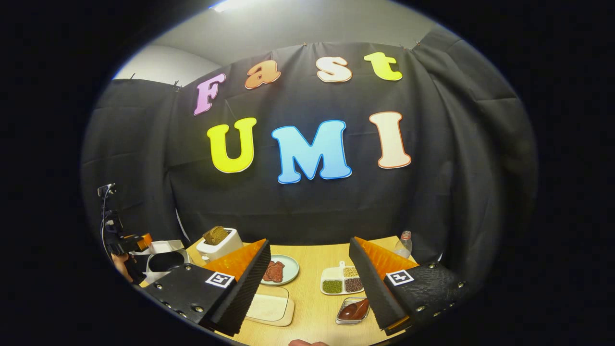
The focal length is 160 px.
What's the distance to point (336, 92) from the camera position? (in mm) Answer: ~636 mm
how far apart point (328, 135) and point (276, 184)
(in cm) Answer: ~33.8 cm
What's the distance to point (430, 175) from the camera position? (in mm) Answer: ~572 mm
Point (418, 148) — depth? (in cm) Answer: ~60.0 cm
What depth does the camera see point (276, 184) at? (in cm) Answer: ~68.6 cm
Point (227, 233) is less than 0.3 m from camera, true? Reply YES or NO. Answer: NO
